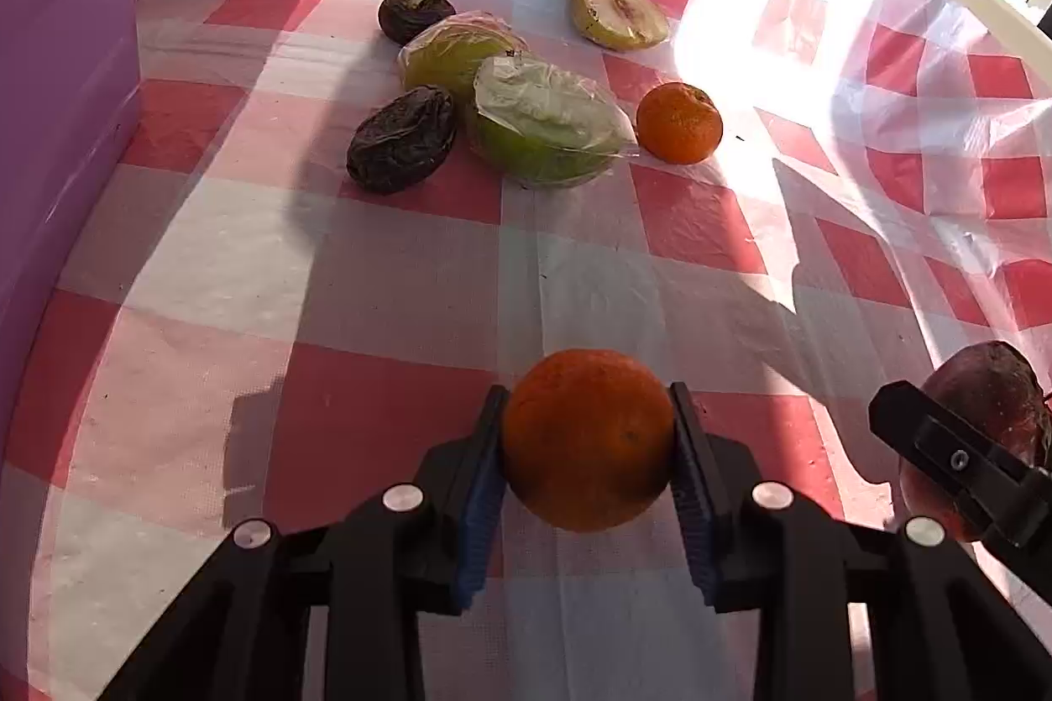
the orange at <585, 431> est. width: 3 centimetres
the orange at <585, 431> observed depth: 9 centimetres
